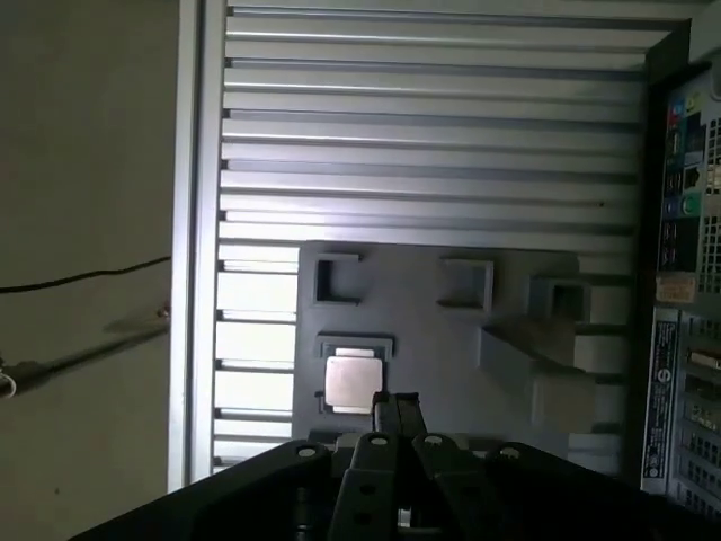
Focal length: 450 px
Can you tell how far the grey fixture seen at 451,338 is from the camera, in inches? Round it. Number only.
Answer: 14
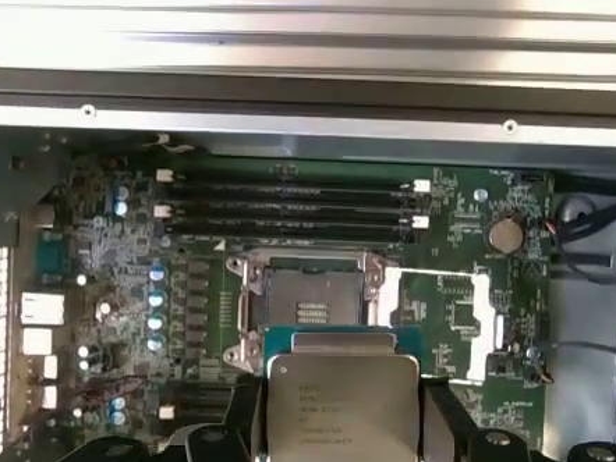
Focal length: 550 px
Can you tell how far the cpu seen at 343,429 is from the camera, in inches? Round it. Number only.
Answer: 6
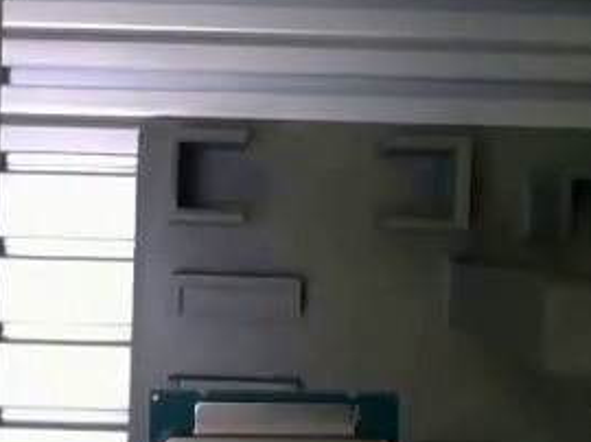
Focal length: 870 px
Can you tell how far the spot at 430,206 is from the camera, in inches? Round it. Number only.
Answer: 16
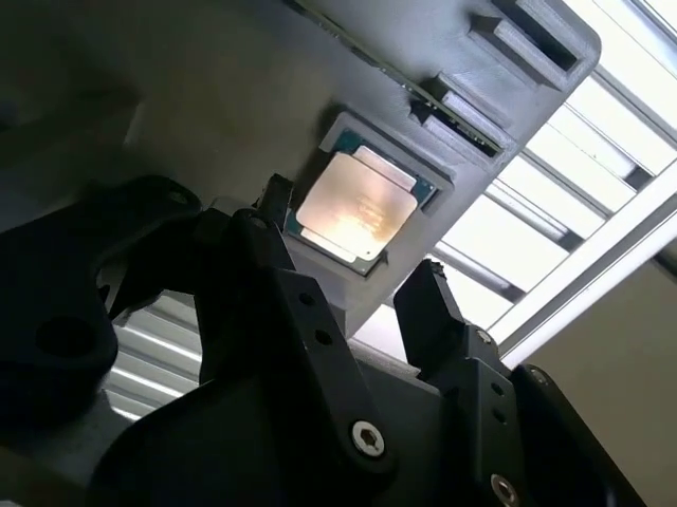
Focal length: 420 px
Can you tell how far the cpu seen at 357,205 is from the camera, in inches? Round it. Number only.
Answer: 7
